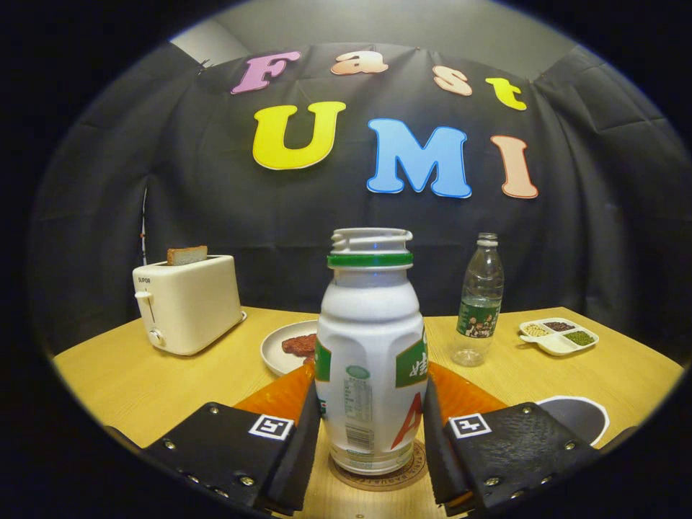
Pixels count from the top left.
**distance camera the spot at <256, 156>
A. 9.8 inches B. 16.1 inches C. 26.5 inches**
C. 26.5 inches

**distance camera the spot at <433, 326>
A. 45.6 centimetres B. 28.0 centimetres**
A. 45.6 centimetres

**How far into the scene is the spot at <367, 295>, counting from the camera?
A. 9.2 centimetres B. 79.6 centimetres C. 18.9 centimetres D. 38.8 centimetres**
A. 9.2 centimetres

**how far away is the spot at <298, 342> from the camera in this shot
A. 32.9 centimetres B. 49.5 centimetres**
A. 32.9 centimetres

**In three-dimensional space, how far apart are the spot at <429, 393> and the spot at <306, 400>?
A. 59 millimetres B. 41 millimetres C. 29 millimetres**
A. 59 millimetres

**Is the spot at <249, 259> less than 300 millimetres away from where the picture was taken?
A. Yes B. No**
B. No

